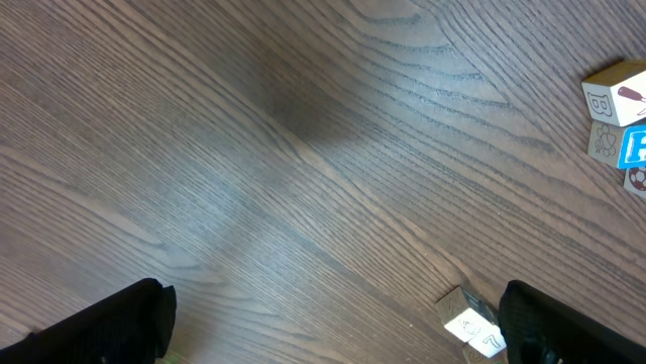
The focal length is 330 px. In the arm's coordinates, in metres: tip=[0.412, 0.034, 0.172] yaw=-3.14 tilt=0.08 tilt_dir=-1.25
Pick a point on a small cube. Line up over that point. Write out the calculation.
Small cube: at (616, 87)
Where the gripper would land: (329, 141)
Offset right in the image: about 0.182 m
Offset up in the image: about 0.048 m
Image right, in the arm's axes = (cos(yaw), sin(yaw)) = (cos(-3.14), sin(-3.14)) = (-1.000, -0.002)
Image up, in the arm's axes = (-sin(yaw), cos(yaw)) = (0.002, -1.000)
Move = offset right * image right + offset up * image up = 0.182 * (-1.000, -0.002) + 0.048 * (0.002, -1.000) = (-0.182, -0.048) m
New position = tip + move = (0.412, 0.034) + (-0.182, -0.048) = (0.230, -0.014) m
Length of the move = sqrt((-0.182)^2 + (-0.048)^2) = 0.188 m
Lined up before the move (within 0.02 m)? 0.188 >= 0.02, so no
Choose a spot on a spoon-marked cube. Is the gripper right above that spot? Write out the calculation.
Spoon-marked cube: at (467, 316)
Where the gripper would land: (329, 141)
Offset right in the image: about 0.124 m
Offset up in the image: about -0.146 m
Image right, in the arm's axes = (cos(yaw), sin(yaw)) = (cos(-3.14), sin(-3.14)) = (-1.000, -0.002)
Image up, in the arm's axes = (-sin(yaw), cos(yaw)) = (0.002, -1.000)
Move = offset right * image right + offset up * image up = 0.124 * (-1.000, -0.002) + (-0.146) * (0.002, -1.000) = (-0.124, 0.146) m
New position = tip + move = (0.412, 0.034) + (-0.124, 0.146) = (0.288, 0.180) m
Length of the move = sqrt((-0.124)^2 + 0.146^2) = 0.192 m
Lined up (within 0.02 m)? 0.192 >= 0.02, so no
